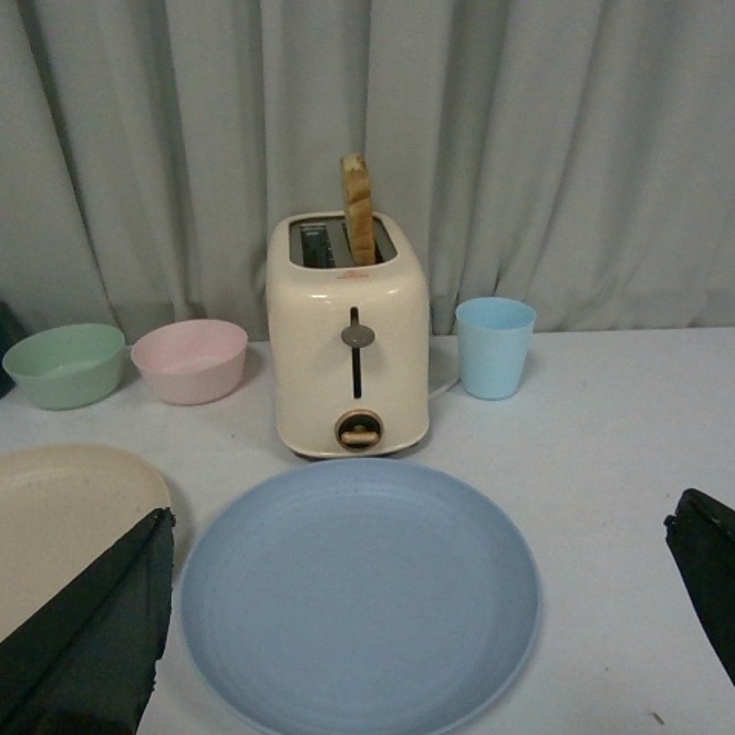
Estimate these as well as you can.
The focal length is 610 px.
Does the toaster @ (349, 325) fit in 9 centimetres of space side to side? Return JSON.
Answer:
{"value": false}
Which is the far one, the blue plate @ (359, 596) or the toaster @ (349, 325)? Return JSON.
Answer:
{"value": "toaster"}
